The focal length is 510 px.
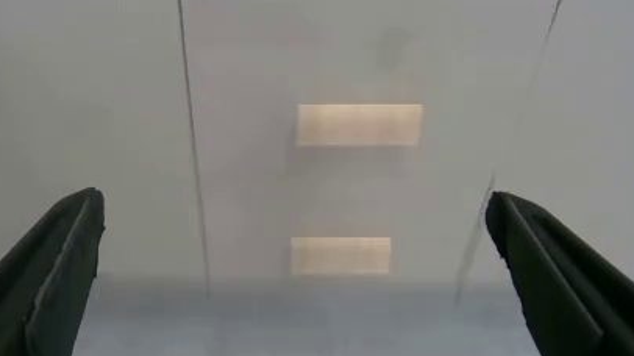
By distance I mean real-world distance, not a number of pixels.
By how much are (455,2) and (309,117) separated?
0.209 m

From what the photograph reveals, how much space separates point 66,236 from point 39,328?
0.079 feet

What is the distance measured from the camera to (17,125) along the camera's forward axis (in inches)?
25.33

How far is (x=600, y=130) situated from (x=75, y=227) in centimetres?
73.2

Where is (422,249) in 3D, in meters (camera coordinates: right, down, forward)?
(0.163, 0.114, 0.823)

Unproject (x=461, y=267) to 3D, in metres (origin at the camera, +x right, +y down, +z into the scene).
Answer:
(0.231, 0.148, 0.852)

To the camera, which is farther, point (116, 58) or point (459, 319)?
point (459, 319)

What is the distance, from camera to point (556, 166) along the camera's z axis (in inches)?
29.12

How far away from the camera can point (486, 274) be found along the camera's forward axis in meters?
0.863

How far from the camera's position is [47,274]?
97 millimetres

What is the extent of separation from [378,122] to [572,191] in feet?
1.016

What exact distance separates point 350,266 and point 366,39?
0.377 m

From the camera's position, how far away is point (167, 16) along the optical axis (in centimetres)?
57.7

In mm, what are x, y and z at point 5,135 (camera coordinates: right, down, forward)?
(-415, -58, 650)

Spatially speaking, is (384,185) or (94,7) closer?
(94,7)

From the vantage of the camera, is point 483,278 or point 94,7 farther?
point 483,278

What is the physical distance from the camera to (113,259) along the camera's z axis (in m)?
0.800

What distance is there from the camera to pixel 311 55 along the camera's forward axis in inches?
24.34

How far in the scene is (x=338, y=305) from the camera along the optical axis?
3.132ft

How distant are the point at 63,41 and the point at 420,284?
64.7 cm

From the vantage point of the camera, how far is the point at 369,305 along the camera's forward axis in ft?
3.142
